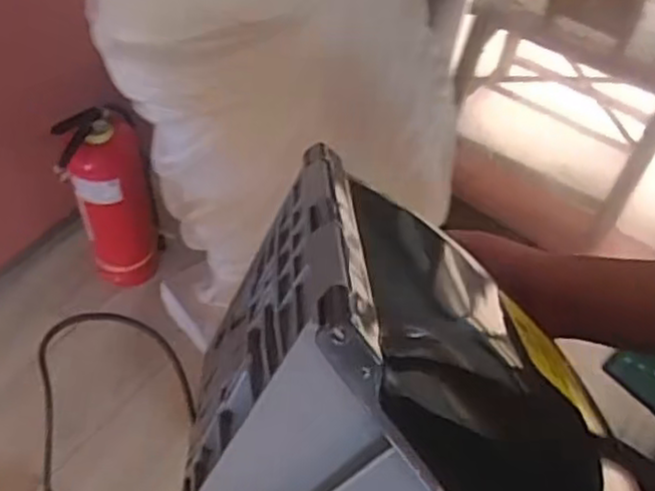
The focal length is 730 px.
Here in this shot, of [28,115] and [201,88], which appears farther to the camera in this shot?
[28,115]

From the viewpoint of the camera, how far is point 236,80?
0.84m

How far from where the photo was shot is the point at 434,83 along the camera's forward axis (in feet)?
3.18

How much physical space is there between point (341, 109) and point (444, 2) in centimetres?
83.3

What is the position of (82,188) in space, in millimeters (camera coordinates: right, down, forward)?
(-441, -102, 1311)

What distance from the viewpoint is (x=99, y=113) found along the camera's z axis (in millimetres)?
1248

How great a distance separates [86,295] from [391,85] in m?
0.89

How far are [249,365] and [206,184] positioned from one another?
2.467 feet

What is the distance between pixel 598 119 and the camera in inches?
79.55

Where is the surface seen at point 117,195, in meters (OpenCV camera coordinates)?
(-0.385, -0.091, 1.336)

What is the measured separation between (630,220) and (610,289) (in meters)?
1.32

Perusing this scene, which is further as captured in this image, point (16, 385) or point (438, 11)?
point (438, 11)

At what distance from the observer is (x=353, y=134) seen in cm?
95.4

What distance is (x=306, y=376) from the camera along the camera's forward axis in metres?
0.30

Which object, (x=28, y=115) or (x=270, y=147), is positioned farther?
(x=28, y=115)

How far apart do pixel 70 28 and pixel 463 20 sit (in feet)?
2.83

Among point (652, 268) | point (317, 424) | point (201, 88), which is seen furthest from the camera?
point (201, 88)

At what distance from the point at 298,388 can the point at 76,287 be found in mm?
1328

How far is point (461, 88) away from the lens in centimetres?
180.2

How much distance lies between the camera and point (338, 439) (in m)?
0.32

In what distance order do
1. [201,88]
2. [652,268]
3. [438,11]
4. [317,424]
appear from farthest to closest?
[438,11] → [201,88] → [652,268] → [317,424]

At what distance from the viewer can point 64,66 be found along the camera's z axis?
1.33 meters

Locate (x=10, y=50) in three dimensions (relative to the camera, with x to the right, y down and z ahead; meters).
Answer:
(-0.565, -0.348, 1.290)
